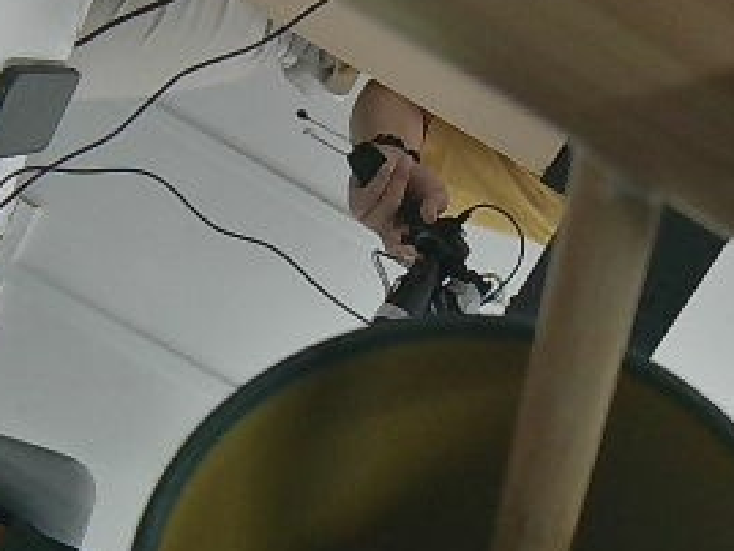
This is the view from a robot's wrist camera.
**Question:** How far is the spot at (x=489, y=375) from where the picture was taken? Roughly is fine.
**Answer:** 16 cm, roughly.

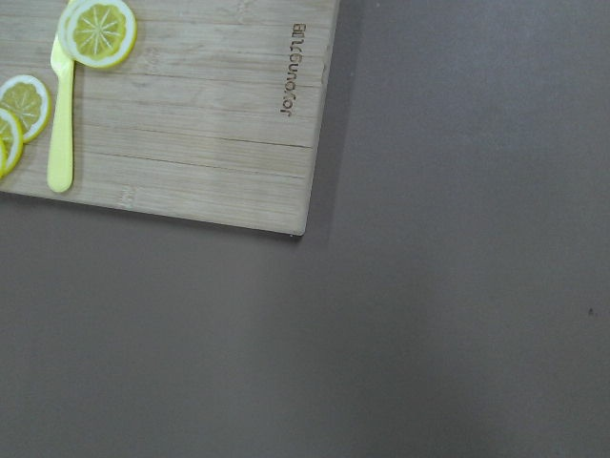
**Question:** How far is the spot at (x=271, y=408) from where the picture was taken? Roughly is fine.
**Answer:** 33 cm, roughly.

